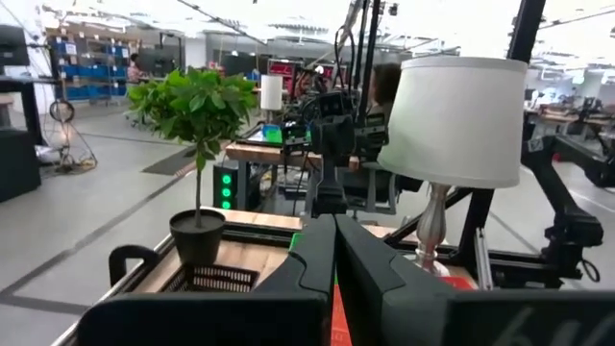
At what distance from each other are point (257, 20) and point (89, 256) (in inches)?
163.90

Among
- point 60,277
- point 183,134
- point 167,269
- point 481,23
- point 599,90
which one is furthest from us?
point 599,90

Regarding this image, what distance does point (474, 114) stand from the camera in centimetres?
49.5

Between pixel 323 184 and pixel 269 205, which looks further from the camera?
pixel 269 205

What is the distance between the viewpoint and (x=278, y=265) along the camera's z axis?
2.409 ft

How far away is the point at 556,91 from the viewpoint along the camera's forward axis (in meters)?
4.955

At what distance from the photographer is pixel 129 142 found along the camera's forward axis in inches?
196.11

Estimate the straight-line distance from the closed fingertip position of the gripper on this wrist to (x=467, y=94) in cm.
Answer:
47.8

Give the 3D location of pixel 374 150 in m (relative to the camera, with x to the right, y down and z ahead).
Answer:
(0.122, -0.048, 0.589)

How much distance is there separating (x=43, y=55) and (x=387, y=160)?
4742mm

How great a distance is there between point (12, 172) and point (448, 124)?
370.8 centimetres

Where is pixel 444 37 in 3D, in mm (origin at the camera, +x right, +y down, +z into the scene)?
(2009, -2049, 4597)

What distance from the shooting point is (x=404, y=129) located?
567 millimetres

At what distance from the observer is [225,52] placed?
16.819 feet

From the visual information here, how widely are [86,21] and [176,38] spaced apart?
1.387 metres

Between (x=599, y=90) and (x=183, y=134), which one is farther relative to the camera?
(x=599, y=90)

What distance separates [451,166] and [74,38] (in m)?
6.291

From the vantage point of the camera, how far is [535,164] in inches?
31.01

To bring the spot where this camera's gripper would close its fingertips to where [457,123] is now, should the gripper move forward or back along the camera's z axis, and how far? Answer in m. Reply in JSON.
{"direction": "forward", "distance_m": 0.395}

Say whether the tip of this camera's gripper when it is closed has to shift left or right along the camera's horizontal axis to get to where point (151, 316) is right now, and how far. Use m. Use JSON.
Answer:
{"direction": "left", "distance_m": 0.027}

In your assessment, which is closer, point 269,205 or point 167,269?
point 167,269

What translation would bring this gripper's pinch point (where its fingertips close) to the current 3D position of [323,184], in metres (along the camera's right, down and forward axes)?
(0.024, 0.002, 0.662)

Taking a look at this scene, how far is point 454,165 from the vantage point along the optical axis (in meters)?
0.512

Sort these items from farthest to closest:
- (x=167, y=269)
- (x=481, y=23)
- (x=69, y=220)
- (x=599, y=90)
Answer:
1. (x=599, y=90)
2. (x=481, y=23)
3. (x=69, y=220)
4. (x=167, y=269)

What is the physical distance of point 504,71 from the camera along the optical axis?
0.483 metres

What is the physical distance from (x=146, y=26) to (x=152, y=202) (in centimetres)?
366.1

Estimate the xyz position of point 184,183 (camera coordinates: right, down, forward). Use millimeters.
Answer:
(-1437, 86, 3556)
